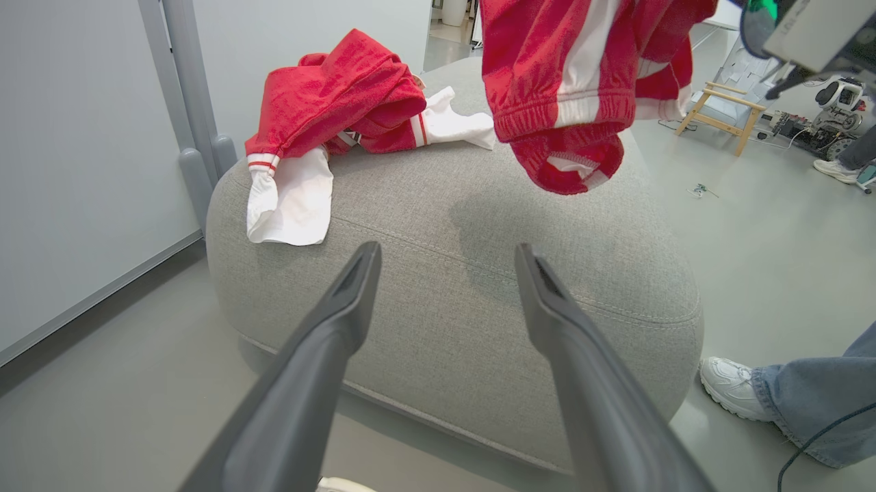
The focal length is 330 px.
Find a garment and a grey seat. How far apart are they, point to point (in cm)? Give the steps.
Garment: pixel (588, 62), depth ≈ 16.1 cm
Grey seat: pixel (442, 200), depth ≈ 33.1 cm
Offset across the image ≈ 8.6 cm
Depth offset = 33.1 − 16.1 = 17.0 cm
Total distance = √(offset across the image² + depth offset²) = √(8.6² + 17.0²) = 19.1 cm
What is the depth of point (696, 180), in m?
1.836
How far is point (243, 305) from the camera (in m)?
0.381
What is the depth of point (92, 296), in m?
0.476
